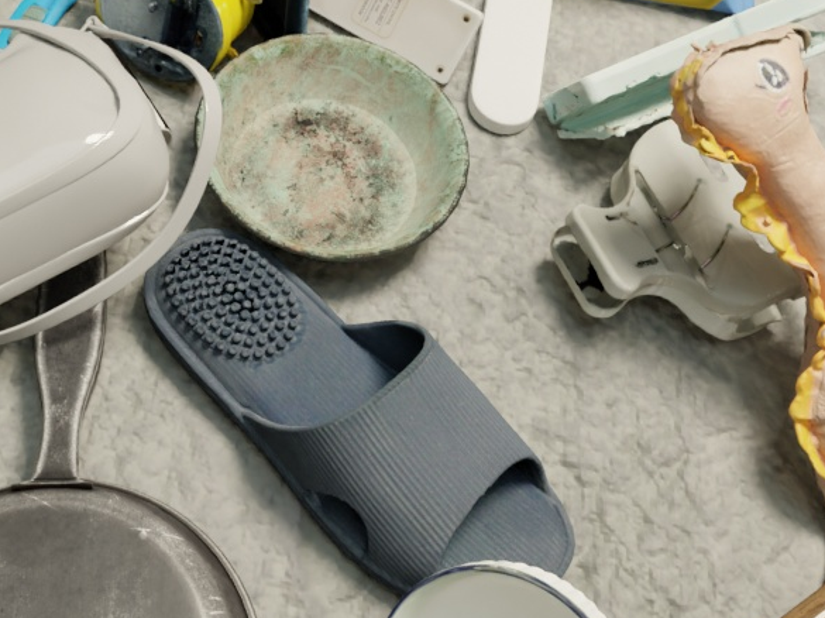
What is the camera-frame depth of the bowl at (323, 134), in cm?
74.7
